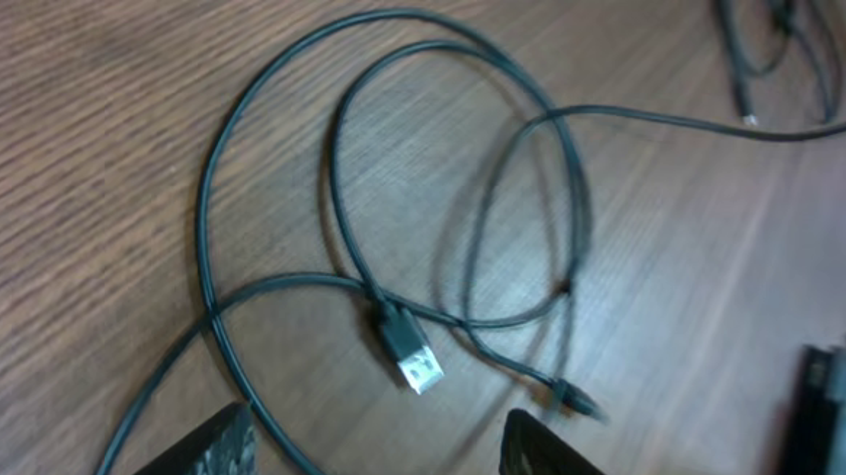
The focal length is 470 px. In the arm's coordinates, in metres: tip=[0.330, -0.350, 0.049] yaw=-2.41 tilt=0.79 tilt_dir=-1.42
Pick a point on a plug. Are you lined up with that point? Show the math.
Plug: at (401, 333)
Where the gripper would land if it went straight down: (286, 399)
Gap right in the image ≈ 0.039 m
Gap up in the image ≈ 0.020 m
Image right, in the arm's axes = (cos(yaw), sin(yaw)) = (cos(-2.41), sin(-2.41)) = (-0.744, -0.668)
Image up, in the arm's axes = (-sin(yaw), cos(yaw)) = (0.668, -0.744)
Move = gap right · image right + gap up · image up = 0.039 · (-0.744, -0.668) + 0.020 · (0.668, -0.744) = (-0.016, -0.041) m
Target = tip + move = (0.330, -0.350) + (-0.016, -0.041) = (0.314, -0.391) m
Length of the move = √((-0.016)² + (-0.041)²) = 0.044 m
Lined up (within 0.02 m)? 0.044 ≥ 0.02, so no
